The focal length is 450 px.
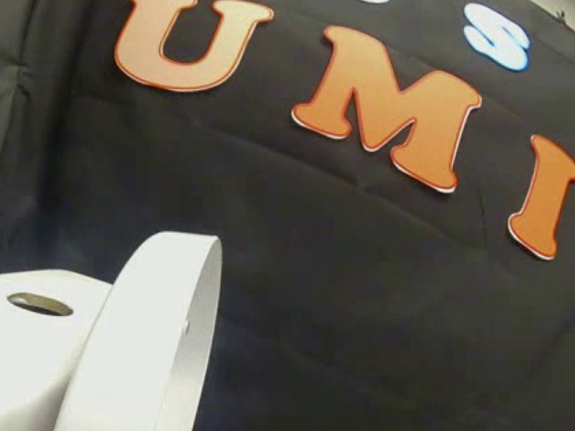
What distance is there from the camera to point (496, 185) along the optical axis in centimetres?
102.6

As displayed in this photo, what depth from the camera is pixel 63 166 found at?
1052 millimetres

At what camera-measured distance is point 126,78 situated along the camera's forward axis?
1085mm

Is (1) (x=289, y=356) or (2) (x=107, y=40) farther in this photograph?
(2) (x=107, y=40)

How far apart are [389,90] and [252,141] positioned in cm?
37.3

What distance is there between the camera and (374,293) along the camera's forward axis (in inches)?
38.59

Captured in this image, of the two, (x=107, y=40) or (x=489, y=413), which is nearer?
(x=489, y=413)

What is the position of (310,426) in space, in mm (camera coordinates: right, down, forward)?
(79, 537, 931)

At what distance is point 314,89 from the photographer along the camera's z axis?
41.30 inches

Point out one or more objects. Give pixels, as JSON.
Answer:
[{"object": "toilet lid", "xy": [137, 372]}]

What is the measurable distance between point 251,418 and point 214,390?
116mm

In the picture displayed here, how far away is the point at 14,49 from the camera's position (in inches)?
40.68

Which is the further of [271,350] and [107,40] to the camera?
[107,40]

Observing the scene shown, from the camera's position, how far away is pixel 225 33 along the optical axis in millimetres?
1086

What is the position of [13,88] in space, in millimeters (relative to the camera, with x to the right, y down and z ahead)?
(-687, -454, 1034)

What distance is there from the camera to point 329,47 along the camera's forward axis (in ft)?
3.50

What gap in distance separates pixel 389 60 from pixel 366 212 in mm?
459

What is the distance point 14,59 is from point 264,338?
42.71 inches
